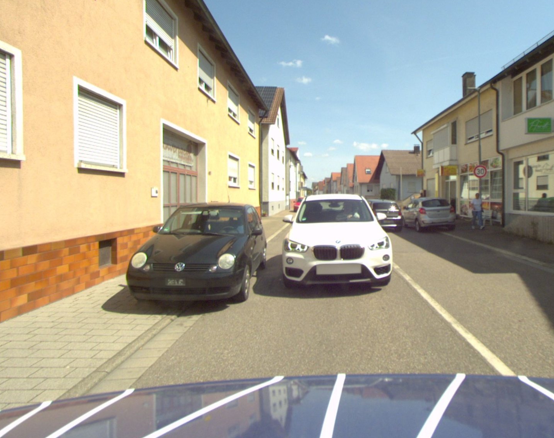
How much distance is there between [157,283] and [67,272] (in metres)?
1.94

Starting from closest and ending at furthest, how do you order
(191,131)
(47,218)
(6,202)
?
(6,202), (47,218), (191,131)

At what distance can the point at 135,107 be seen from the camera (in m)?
7.94

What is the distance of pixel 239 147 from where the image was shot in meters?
17.0

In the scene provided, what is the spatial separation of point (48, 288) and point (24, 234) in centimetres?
85

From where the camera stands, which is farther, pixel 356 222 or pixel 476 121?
pixel 476 121

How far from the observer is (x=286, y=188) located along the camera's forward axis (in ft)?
125

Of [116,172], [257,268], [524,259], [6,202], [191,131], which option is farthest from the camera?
[191,131]

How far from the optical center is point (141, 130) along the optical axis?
322 inches

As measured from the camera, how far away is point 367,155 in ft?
208

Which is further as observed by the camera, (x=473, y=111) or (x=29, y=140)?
(x=473, y=111)

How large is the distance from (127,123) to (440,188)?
2052 cm

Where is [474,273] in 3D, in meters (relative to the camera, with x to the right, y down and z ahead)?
(4.37, 1.20, 7.12)

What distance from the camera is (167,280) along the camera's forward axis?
195 inches

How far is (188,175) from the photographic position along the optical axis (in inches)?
456

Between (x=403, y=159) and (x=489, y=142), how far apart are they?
95.6 feet

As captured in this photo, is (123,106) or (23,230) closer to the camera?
(23,230)

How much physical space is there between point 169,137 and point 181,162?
3.48ft

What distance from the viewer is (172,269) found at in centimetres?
494

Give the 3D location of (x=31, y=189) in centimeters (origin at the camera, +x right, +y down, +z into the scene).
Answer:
(-317, -42, 543)

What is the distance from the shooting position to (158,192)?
9.02 meters

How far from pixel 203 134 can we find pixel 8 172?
749cm

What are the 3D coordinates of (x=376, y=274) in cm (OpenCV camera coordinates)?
(168, 91, 562)
